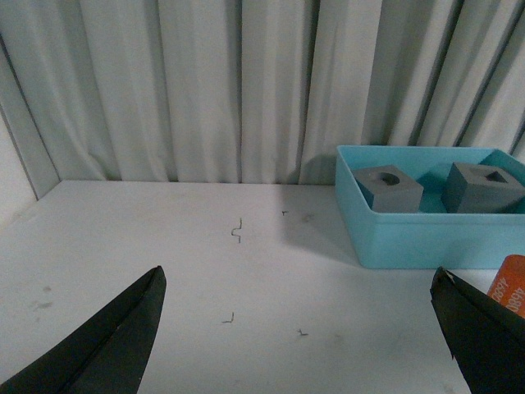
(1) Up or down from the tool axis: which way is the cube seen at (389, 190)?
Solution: down
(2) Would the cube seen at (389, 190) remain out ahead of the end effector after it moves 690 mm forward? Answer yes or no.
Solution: no
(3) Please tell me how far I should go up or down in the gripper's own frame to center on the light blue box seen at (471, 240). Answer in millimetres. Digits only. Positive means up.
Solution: -198
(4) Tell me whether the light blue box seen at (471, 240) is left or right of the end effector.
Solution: right
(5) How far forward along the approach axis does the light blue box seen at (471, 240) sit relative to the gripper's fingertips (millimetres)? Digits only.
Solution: 281
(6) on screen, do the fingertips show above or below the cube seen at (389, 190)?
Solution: below
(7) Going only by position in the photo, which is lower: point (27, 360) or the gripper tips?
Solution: point (27, 360)
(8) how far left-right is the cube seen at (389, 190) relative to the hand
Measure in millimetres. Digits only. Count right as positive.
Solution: +185
